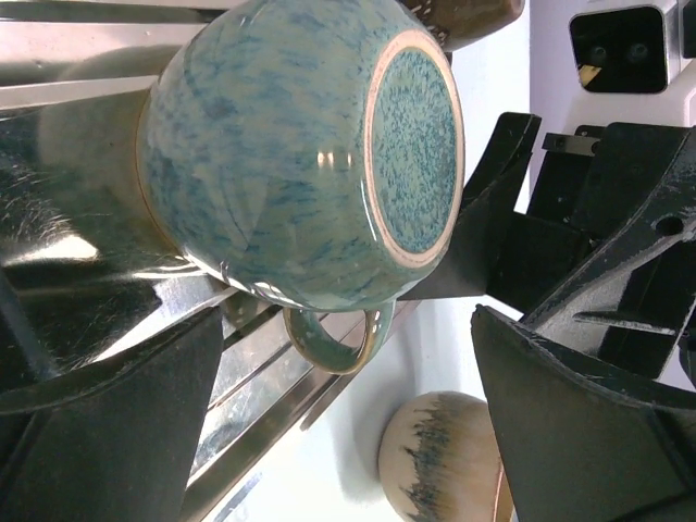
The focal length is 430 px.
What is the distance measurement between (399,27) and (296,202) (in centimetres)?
5.7

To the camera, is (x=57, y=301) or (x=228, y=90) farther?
(x=57, y=301)

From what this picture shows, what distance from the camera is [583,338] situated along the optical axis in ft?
0.528

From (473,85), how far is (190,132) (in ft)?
1.192

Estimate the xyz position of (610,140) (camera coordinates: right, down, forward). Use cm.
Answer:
(12.1, -5.4, 19.4)

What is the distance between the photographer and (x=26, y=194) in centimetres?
12.1

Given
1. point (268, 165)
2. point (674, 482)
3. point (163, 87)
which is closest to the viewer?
point (674, 482)

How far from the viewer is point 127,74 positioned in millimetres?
142

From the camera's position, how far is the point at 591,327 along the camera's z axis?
16.0 cm

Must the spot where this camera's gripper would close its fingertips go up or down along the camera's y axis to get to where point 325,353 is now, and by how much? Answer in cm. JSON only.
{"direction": "down", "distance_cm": 2.3}

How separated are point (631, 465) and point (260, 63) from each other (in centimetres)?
10.9

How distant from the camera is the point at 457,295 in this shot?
0.732 ft

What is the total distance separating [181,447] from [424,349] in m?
0.278

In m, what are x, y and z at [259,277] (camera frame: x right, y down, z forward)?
(-0.026, 0.006, 0.123)

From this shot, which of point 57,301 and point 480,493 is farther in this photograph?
point 480,493

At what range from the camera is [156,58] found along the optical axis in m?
0.149

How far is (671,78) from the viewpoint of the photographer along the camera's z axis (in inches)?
7.43

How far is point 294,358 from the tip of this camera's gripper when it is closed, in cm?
8.6

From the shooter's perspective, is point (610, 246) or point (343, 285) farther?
point (610, 246)

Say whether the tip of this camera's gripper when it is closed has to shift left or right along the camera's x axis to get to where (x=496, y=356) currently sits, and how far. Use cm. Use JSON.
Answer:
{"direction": "right", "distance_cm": 4.4}

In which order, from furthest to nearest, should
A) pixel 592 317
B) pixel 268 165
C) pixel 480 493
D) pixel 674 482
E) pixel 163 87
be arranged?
1. pixel 480 493
2. pixel 592 317
3. pixel 163 87
4. pixel 268 165
5. pixel 674 482

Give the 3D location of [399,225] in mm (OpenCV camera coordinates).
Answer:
(15, -10, 127)

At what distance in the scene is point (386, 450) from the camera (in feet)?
0.982

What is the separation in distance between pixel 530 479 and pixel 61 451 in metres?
0.097

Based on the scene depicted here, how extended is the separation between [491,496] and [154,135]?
0.268 meters

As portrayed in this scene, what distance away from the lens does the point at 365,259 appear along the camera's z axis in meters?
0.118

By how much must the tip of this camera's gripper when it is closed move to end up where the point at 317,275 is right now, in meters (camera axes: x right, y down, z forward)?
(-0.007, -0.013, -0.031)
